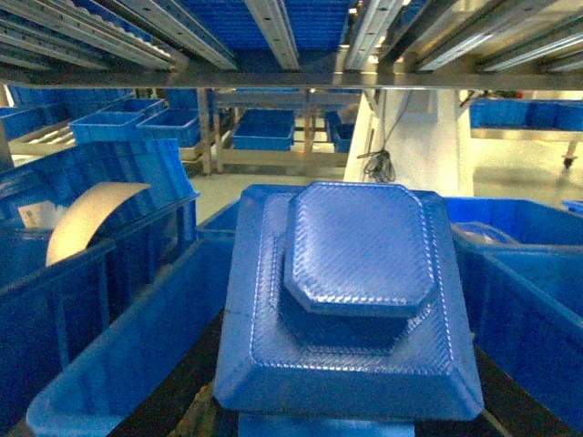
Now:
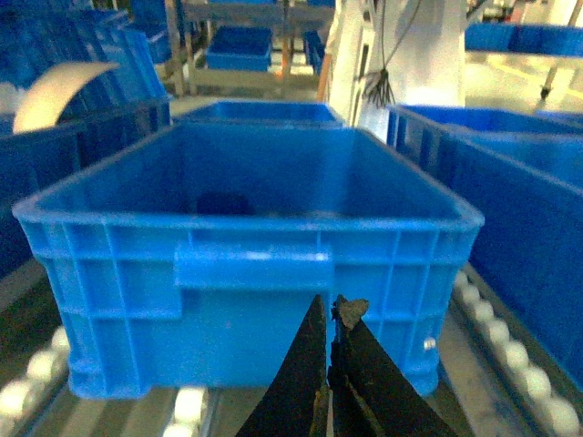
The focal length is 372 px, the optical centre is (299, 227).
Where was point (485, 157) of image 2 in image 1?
[516, 284]
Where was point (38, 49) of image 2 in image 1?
[78, 171]
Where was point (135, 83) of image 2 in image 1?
[164, 187]
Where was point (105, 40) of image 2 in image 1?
[139, 153]
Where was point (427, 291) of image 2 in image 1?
out of view
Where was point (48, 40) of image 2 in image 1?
[88, 164]
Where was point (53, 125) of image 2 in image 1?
[83, 249]
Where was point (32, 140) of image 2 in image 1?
[63, 271]
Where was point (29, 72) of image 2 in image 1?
[68, 191]
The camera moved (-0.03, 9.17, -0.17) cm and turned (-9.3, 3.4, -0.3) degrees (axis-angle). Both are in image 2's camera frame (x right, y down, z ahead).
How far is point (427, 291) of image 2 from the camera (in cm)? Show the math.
Same point in image 1: out of view, so can't triangulate
Estimated depth: about 27.2 cm
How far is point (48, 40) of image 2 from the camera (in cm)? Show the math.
Same point in image 1: (88, 164)
Lens distortion: small
Without the rotation = (88, 164) rotated by (9.3, -3.4, 0.3) degrees = (48, 95)
Parallax in y = 95 - 40 = 55 px
Pixels from centre = 95 - 227 = -132 px
Depth = (focal length * move down - pixels from centre * move ahead) / parallax = (372 * 9.17 - (-132) * (-0.17)) / 55 = (3411.24 - 22.44) / 55 = 3388.8 / 55 = 61.6 cm
